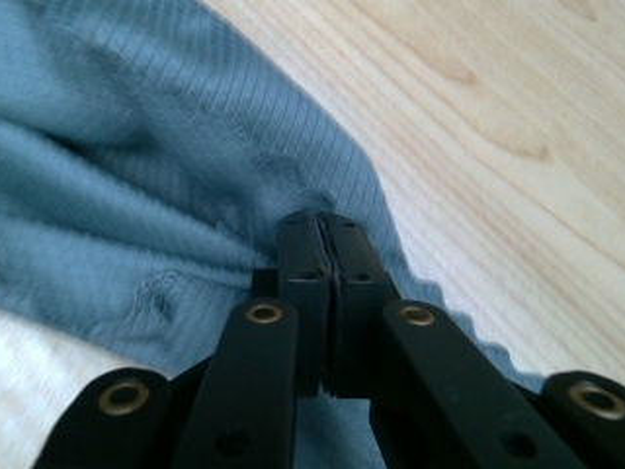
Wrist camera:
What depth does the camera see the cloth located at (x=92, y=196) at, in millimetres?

Roughly 86 mm

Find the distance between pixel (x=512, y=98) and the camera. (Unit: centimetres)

Roughly 14.4 cm

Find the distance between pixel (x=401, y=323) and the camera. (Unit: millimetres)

Roughly 70 mm

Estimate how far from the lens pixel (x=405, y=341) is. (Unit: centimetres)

Roughly 6.6 cm

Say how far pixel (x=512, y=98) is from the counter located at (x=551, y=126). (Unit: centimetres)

Roughly 1.6 cm

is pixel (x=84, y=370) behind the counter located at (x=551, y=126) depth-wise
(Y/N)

N

